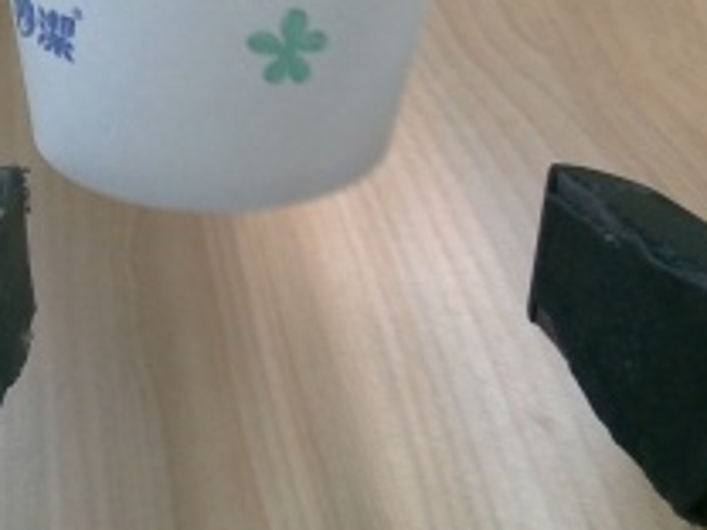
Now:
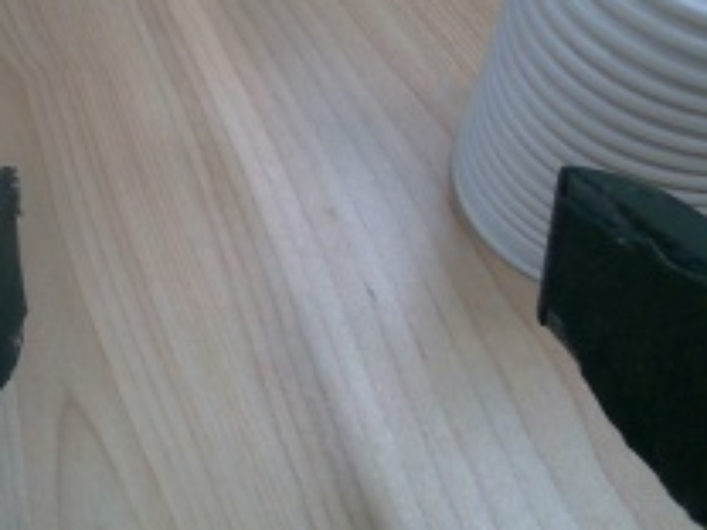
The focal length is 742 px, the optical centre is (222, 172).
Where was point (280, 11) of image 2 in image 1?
[486, 161]
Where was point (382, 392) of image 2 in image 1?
out of view
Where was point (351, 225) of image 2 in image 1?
[572, 445]
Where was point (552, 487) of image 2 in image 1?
out of view
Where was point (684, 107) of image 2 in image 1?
out of view
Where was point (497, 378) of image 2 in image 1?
out of view
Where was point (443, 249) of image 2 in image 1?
hidden
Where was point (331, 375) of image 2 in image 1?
out of view
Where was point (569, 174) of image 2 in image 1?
on the gripper
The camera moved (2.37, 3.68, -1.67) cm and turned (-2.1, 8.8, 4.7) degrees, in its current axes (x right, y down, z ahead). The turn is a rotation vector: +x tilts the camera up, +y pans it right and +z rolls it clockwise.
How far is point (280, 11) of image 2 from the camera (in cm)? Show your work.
Match in image 1: (486, 161)
Lens distortion: small
Corrected for the turn = (486, 161) rotated by (2.1, -8.8, -4.7) degrees = (361, 119)
Parallax in y = 119 - 11 = 108 px
Pixels from centre = 119 - 172 = -53 px
Depth = (focal length × move down - pixels from centre × move ahead) / parallax = (742 × 3.68 - (-53) × (-1.67)) / 108 = (2730.56 - 88.51) / 108 = 2642.05 / 108 = 24.5 cm
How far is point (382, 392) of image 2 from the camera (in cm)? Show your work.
Match in image 1: out of view, so can't triangulate
Estimated depth ≈ 17.6 cm
